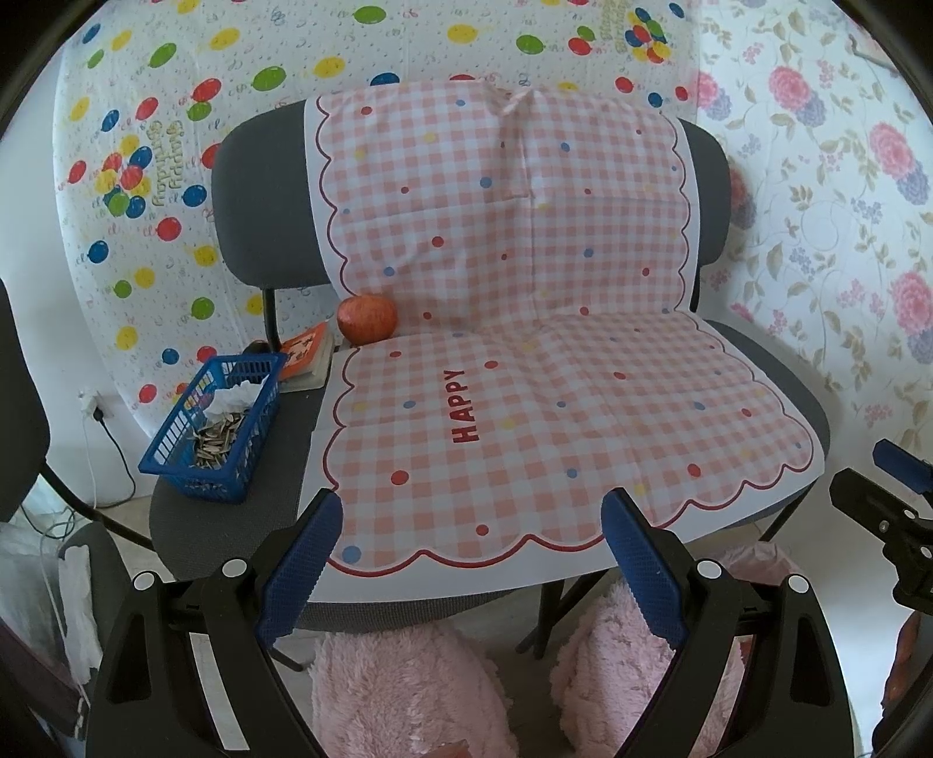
The camera sees the orange booklet at x=302, y=348 at a depth of 41.7 cm.
A gripper closing on the red apple at x=367, y=319 needs an opening of about 8.3 cm.
The red apple at x=367, y=319 appears at a camera distance of 45.2 cm.
Looking through the camera, the pink checked cloth at x=546, y=372 is about 40.0 cm away.
In camera coordinates, the blue basket at x=169, y=456 has a depth of 24.3 cm.
